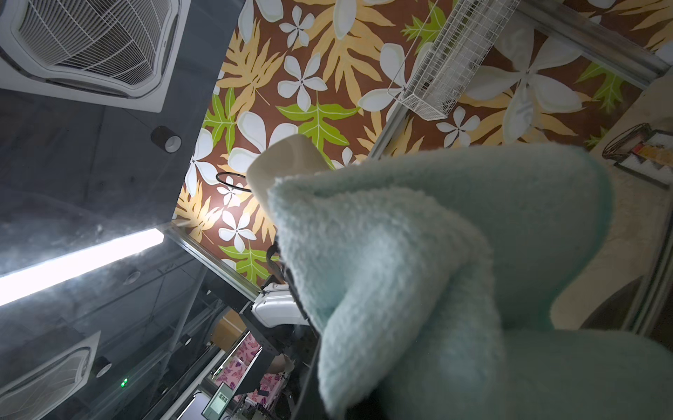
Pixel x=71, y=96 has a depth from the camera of one hundred forty-five centimetres.
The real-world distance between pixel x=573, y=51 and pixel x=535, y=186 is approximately seventy-five centimetres.
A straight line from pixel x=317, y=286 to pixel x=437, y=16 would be seventy-four centimetres long.
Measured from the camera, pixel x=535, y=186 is seven centimetres away.
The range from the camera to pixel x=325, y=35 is sixty-six centimetres.
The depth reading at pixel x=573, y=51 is fifty-three centimetres.
